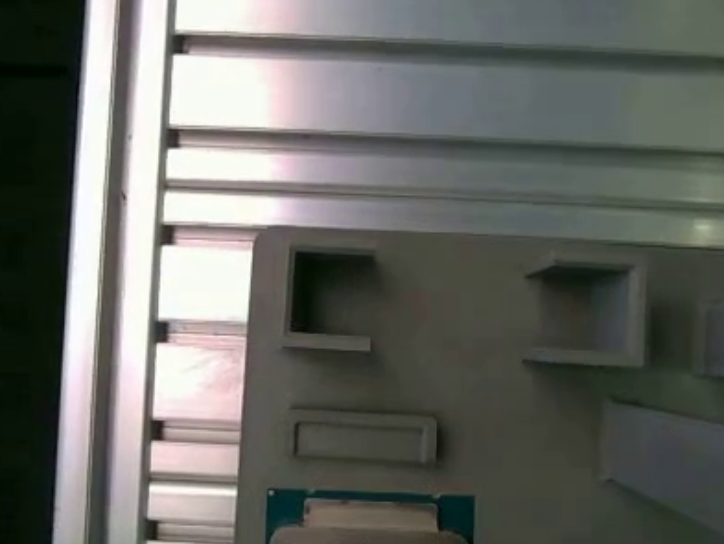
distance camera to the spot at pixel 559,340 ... 29.2 centimeters
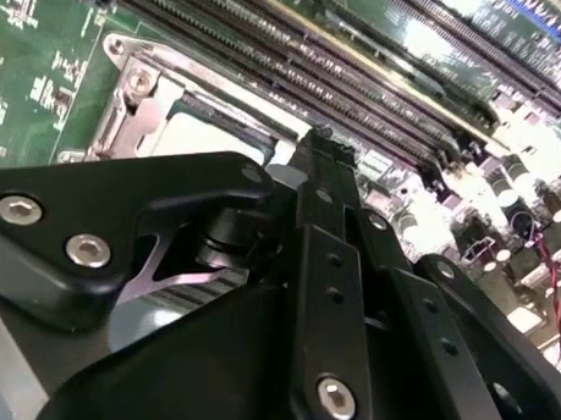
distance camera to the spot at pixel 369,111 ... 17.7 centimeters
